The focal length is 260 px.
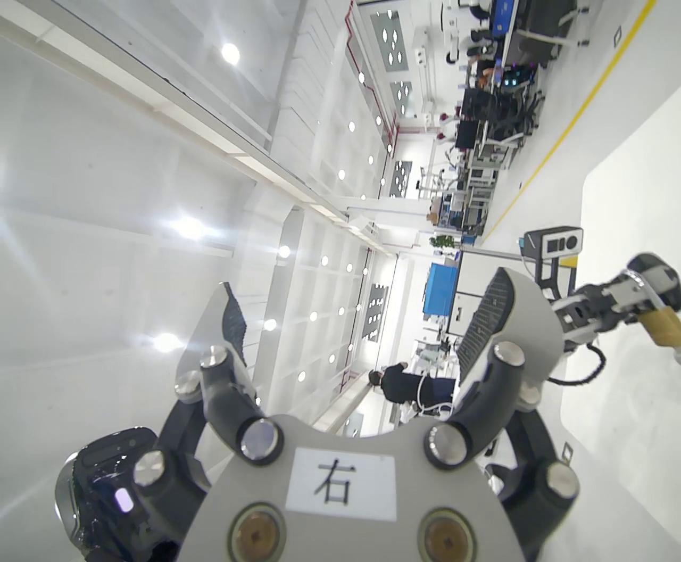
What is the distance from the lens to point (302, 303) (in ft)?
17.081

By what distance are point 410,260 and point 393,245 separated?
0.626m

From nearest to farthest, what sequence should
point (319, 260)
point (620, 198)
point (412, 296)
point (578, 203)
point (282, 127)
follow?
point (620, 198), point (578, 203), point (282, 127), point (319, 260), point (412, 296)

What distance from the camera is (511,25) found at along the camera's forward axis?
2229 millimetres

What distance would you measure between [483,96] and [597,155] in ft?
8.173

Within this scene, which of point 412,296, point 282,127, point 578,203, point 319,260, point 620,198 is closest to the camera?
point 620,198

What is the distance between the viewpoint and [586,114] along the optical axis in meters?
2.050

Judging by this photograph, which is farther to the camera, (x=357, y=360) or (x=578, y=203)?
(x=357, y=360)

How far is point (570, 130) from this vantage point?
2363 mm

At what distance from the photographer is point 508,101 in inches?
140.30

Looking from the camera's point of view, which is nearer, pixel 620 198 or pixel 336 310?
pixel 620 198

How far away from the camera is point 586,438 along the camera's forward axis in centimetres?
43.0

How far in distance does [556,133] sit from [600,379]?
344.5 centimetres

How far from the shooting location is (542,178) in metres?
3.026

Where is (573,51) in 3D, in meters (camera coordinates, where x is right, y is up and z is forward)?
(2.411, 2.193, 2.379)

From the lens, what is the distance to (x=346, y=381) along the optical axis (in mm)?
6845

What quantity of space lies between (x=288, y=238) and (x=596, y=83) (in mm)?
4338

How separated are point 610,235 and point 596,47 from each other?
2790 millimetres

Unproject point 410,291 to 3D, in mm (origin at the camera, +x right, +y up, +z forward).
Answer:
(1823, -741, 6701)

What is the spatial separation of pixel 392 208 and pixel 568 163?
3402 millimetres

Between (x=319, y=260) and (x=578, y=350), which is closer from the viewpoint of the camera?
(x=578, y=350)

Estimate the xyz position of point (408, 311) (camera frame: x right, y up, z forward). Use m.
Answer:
(1.754, -1.266, 6.637)

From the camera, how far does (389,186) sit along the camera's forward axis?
693.3 centimetres
